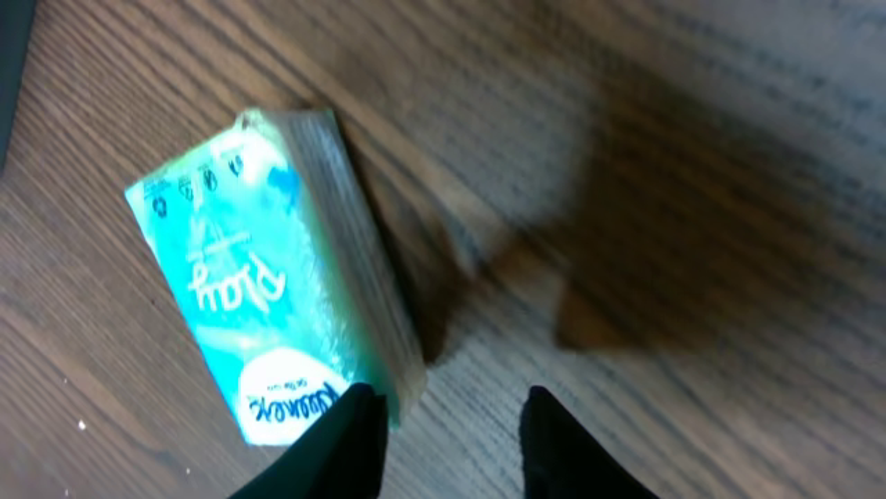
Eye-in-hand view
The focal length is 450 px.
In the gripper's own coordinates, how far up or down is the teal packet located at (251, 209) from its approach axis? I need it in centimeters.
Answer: It's 3.8 cm up in the gripper's frame.
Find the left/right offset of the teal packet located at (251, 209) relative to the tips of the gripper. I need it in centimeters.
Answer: Should be 4.0 cm left.
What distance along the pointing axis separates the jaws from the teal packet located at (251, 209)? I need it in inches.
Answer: About 0.7 in along the axis.
